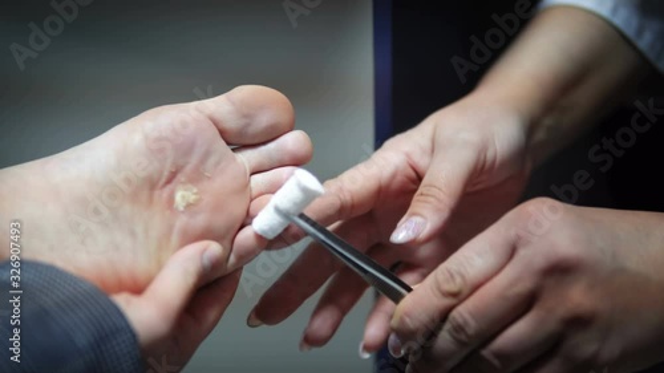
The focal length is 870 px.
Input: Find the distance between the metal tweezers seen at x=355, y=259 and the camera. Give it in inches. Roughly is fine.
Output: 17 in
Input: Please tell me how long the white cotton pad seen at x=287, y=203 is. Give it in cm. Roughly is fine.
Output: 4 cm
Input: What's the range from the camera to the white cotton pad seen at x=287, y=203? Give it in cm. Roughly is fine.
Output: 43 cm
